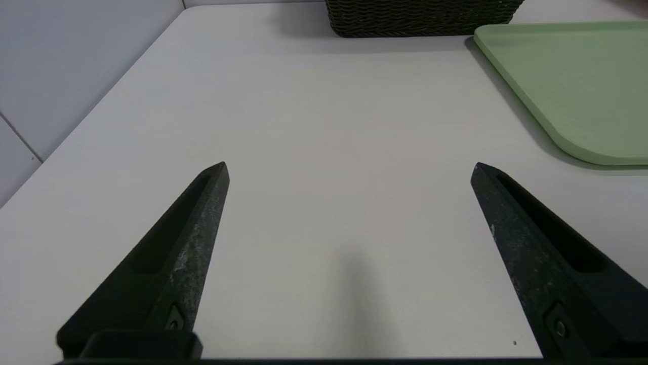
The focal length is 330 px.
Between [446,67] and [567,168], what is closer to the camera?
[567,168]

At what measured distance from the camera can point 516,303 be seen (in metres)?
0.182

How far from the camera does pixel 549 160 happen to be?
0.847 ft

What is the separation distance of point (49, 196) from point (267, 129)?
0.590ft

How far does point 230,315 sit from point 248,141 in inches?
5.99

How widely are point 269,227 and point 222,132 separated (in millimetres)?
122

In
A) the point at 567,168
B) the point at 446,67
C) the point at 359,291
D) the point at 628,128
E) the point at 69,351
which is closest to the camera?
the point at 69,351

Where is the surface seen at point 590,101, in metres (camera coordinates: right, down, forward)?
(0.256, -0.075, 0.307)

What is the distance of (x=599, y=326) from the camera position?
2.53 inches

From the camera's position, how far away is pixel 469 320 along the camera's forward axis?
177mm

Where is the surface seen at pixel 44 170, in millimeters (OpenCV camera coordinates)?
(-234, -8, 274)

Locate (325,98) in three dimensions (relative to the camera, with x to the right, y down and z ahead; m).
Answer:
(0.005, -0.083, 0.332)

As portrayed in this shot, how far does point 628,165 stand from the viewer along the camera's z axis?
251 mm

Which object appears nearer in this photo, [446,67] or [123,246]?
[123,246]

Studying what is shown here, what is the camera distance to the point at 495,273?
19.5 cm

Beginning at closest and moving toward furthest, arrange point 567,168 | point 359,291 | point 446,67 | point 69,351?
point 69,351, point 359,291, point 567,168, point 446,67

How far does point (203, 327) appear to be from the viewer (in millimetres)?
181

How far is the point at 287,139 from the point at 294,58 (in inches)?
6.11

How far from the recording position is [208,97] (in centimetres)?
34.2

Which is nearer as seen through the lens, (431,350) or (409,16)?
(431,350)

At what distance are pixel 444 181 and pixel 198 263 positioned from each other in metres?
0.204

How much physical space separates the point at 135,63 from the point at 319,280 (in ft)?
1.227

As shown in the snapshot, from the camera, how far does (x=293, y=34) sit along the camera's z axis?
446 millimetres
